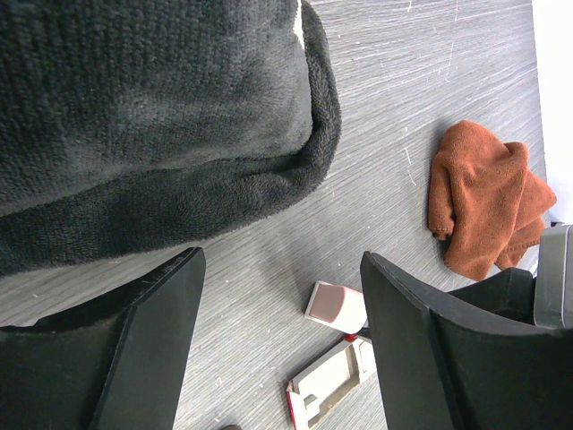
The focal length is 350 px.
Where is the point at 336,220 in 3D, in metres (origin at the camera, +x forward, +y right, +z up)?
(0.272, 0.038, -0.004)

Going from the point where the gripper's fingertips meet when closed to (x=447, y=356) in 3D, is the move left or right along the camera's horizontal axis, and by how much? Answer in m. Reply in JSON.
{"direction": "right", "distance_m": 0.035}

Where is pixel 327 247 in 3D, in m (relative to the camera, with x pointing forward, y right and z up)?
(0.267, 0.031, -0.024)

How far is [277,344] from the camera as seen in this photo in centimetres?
24.1

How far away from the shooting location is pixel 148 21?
6.3 centimetres

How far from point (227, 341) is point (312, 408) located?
3.58 inches

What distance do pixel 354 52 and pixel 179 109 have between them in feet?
0.749

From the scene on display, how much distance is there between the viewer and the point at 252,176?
0.536 feet

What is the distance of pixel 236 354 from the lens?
0.221 metres

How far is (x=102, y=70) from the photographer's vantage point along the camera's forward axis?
0.064m

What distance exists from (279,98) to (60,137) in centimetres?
6.5

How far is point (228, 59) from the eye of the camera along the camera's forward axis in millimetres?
83

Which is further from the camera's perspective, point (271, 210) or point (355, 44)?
point (355, 44)

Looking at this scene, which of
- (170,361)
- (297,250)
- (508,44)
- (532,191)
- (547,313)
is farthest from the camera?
(508,44)

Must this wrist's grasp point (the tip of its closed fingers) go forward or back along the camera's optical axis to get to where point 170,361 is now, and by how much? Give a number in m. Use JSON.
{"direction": "back", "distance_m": 0.044}

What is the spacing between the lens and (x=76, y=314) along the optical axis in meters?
0.077

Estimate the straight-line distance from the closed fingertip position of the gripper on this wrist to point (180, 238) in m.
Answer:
0.043

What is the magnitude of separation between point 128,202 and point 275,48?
0.255ft

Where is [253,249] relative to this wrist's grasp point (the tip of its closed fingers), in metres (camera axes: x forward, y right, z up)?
(0.077, -0.019, -0.004)

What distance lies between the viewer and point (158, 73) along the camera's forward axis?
73 mm

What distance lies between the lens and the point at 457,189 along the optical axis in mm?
337

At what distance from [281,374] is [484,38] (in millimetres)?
443

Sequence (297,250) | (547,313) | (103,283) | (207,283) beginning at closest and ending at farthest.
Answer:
1. (547,313)
2. (103,283)
3. (207,283)
4. (297,250)

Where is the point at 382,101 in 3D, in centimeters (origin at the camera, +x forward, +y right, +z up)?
(30.2, 8.3, 9.9)

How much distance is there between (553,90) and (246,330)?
624 millimetres

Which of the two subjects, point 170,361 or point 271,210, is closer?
point 170,361

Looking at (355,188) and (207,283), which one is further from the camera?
(355,188)
